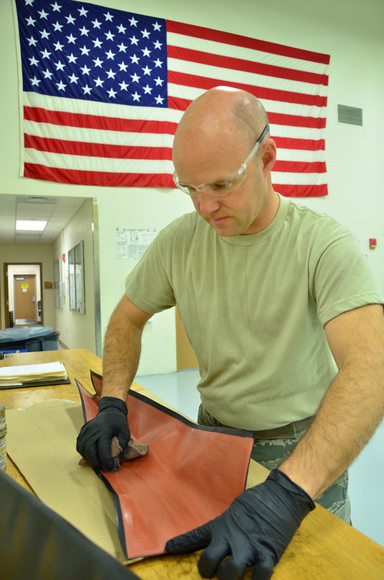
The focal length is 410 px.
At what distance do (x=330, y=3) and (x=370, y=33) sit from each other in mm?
830

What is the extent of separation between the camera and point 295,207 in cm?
110

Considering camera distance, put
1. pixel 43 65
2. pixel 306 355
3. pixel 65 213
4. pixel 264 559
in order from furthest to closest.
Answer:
pixel 65 213 → pixel 43 65 → pixel 306 355 → pixel 264 559

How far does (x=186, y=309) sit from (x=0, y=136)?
4.02 metres

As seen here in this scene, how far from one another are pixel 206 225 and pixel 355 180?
5.65m

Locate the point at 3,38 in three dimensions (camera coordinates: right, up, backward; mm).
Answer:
(-1969, 2621, -4258)

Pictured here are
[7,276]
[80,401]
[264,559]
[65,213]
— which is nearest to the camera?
[264,559]

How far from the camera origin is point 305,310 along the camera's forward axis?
1.01 m

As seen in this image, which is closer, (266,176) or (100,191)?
(266,176)

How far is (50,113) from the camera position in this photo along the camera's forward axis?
4391 millimetres

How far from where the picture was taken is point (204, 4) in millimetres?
5105

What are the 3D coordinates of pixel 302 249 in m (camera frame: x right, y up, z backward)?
(0.27, 0.10, -1.00)

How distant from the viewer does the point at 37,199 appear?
513cm

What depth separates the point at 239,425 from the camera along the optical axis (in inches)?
42.5

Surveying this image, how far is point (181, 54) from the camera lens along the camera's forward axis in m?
4.92

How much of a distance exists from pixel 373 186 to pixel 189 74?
10.8ft

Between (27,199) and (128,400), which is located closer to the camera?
(128,400)

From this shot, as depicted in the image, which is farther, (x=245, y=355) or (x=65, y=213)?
(x=65, y=213)

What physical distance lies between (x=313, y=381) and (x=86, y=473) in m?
0.60

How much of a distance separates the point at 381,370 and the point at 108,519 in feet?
1.86

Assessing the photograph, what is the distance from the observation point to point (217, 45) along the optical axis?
16.7 ft

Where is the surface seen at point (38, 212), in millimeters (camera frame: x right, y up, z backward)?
(-2549, 1283, -6801)

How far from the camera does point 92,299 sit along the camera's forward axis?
203 inches
